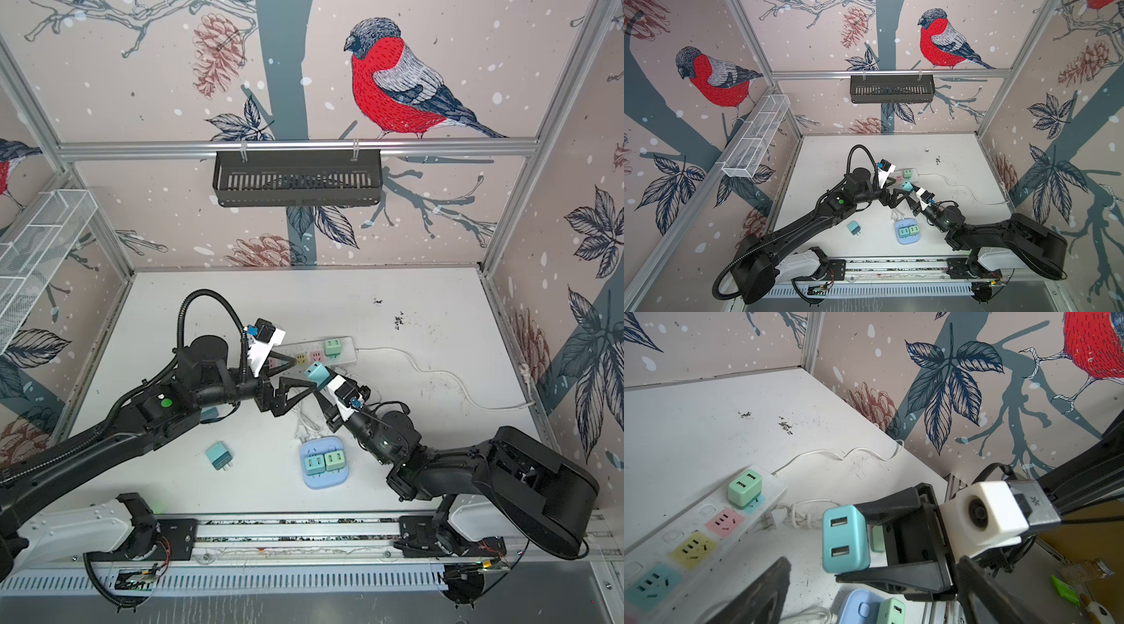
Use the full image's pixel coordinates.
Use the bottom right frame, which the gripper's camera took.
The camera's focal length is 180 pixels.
Which way must you shift to be aligned with the pink socket at pixel (x=724, y=523): left or right? Tell me briefly. -> Going by the photo, left.
Which one's closer to the fingers, the green plug at pixel (x=745, y=488) or the white power strip at pixel (x=774, y=488)? Tell me briefly. -> The green plug — that one's closer.
What's the distance from my viewpoint to the pink socket at pixel (x=724, y=523), in m? Tell me briefly. -> 0.258 m, roughly.
